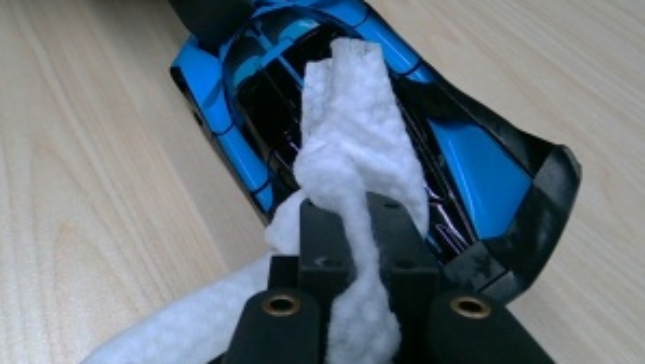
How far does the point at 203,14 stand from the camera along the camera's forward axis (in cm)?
15.4

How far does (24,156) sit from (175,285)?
7.6 cm

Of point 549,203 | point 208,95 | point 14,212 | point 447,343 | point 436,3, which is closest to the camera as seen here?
point 447,343

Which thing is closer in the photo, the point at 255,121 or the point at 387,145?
the point at 387,145

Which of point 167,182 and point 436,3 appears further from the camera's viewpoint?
point 436,3

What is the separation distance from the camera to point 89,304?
0.417 ft

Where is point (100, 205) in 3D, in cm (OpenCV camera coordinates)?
(-7.2, 0.8, 14.8)

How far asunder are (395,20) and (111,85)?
14.0 cm

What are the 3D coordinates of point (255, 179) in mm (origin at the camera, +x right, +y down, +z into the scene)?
(-22, -1, 152)

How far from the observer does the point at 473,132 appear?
0.104 metres

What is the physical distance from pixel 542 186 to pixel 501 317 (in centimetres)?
3.7

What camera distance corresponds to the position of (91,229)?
0.143 meters

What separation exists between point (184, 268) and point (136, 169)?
4.4 cm

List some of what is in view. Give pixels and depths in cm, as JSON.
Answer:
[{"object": "white wipe", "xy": [346, 132], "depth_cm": 10.6}]

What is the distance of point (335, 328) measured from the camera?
72mm

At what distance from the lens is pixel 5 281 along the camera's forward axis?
5.05 inches

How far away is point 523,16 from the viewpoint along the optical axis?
25.6cm

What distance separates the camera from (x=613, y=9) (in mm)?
270
